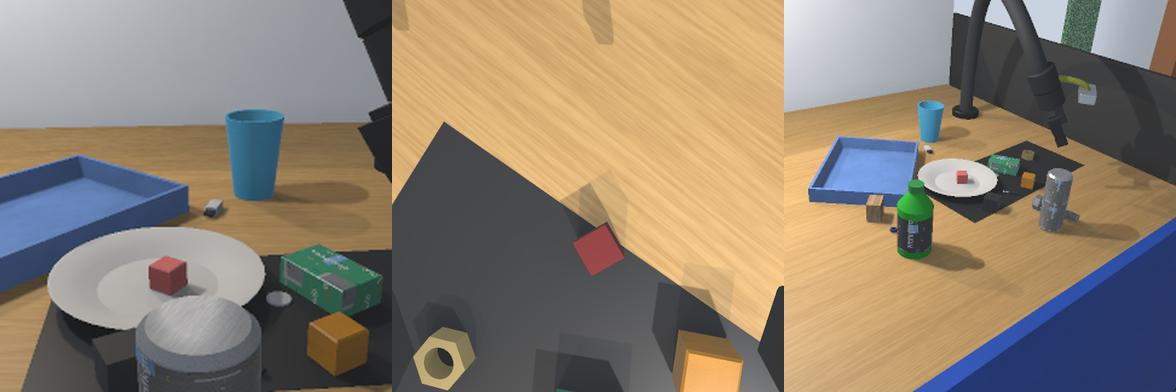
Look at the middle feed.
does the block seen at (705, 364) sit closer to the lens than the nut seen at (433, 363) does yes
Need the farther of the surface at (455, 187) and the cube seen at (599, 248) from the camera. surface at (455, 187)
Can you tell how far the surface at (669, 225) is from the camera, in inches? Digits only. 8.8
